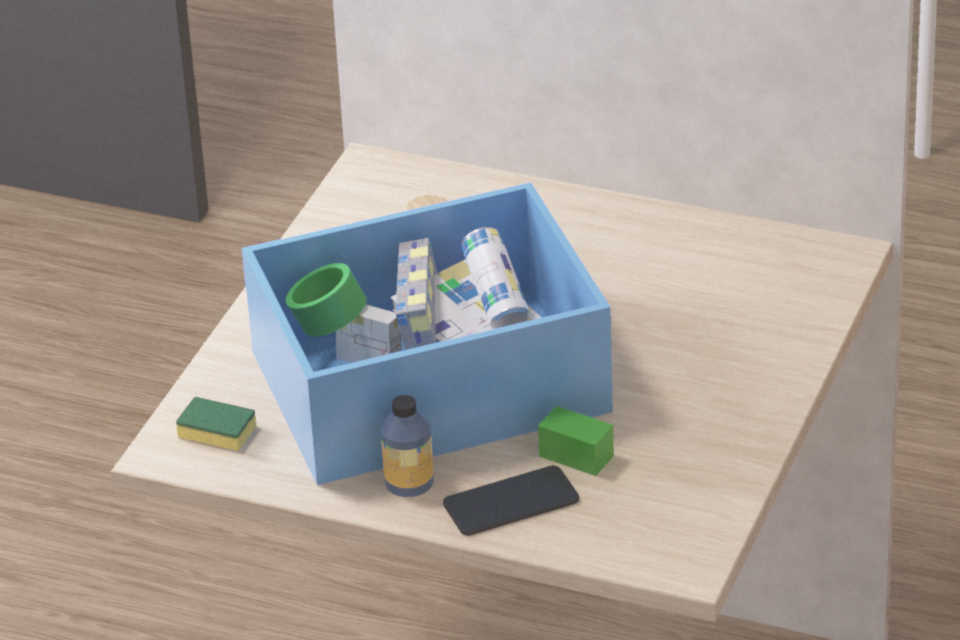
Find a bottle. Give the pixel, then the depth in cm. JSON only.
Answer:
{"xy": [407, 449], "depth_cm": 428.3}

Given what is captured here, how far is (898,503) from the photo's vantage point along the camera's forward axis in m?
5.444

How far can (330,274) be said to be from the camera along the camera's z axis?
4.507 meters

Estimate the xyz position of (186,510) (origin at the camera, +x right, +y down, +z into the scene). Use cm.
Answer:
(-46.9, 30.4, 550.2)

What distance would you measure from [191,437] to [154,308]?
1531 mm

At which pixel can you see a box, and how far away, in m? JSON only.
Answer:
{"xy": [416, 294], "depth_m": 4.413}

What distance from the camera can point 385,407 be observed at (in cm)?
432.0

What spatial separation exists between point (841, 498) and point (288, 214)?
1492 mm

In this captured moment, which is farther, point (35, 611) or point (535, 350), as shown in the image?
point (35, 611)

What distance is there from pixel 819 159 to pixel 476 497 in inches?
29.35

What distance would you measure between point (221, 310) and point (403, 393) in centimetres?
165.4

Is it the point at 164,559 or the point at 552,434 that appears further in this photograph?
the point at 164,559

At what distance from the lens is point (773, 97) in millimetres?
4657

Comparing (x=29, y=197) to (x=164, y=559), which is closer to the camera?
(x=164, y=559)

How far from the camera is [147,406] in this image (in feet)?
18.775

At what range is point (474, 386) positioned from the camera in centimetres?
434.8

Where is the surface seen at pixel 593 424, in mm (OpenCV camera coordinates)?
(143, 132, 4350)

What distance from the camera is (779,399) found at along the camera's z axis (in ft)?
14.622

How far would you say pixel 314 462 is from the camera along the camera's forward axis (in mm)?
4335
